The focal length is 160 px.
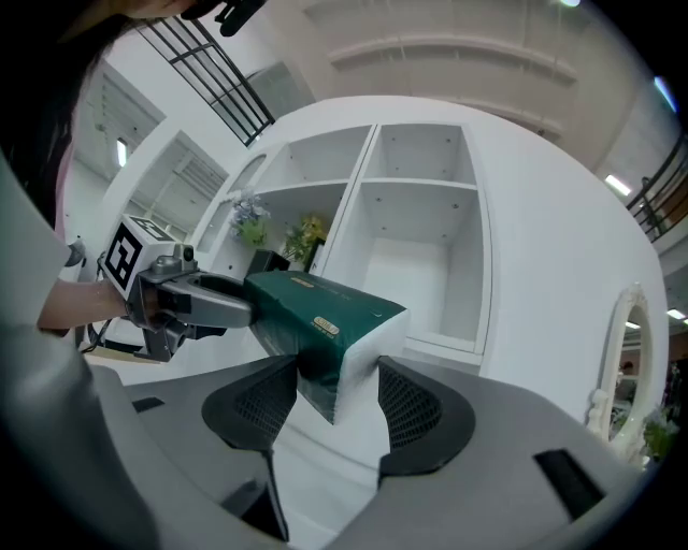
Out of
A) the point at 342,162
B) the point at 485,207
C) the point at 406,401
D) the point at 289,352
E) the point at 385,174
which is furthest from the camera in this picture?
the point at 342,162

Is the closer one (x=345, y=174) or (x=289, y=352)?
(x=289, y=352)

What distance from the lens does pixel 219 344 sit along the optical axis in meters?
0.500

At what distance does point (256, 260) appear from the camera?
47.8 cm

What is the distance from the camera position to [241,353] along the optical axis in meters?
0.593

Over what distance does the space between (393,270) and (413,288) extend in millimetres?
86

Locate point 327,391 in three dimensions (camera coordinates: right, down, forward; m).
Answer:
(-0.011, 0.079, 0.094)

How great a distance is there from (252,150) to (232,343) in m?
2.231

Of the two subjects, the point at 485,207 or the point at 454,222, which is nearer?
the point at 485,207

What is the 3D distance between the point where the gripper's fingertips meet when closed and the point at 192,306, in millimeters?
136

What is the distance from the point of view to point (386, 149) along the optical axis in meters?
0.517

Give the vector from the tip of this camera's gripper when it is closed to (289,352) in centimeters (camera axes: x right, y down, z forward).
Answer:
(-3.3, 0.7, 0.6)

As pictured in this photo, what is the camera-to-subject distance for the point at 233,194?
0.575m

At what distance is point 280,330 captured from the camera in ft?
0.383

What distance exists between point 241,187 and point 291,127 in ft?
4.703

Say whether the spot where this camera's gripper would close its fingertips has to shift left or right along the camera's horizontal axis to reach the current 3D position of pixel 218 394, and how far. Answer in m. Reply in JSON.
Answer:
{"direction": "left", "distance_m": 0.045}

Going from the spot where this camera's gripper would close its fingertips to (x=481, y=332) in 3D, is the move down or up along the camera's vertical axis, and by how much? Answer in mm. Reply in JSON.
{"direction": "down", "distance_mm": 34}

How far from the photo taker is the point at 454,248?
43.4 cm

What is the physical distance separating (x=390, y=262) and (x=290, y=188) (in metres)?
0.399

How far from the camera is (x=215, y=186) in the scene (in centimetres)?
209.5

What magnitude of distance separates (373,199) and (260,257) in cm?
37.5

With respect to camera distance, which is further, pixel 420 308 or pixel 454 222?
pixel 420 308

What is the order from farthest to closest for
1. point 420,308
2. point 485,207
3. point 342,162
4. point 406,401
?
1. point 342,162
2. point 420,308
3. point 485,207
4. point 406,401

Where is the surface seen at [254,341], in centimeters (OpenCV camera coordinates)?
(-36.7, 28.0, 59.4)

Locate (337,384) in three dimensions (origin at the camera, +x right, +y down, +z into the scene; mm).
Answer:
(-4, 67, 87)

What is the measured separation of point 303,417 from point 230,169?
96.07 inches

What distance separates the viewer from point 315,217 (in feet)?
1.805
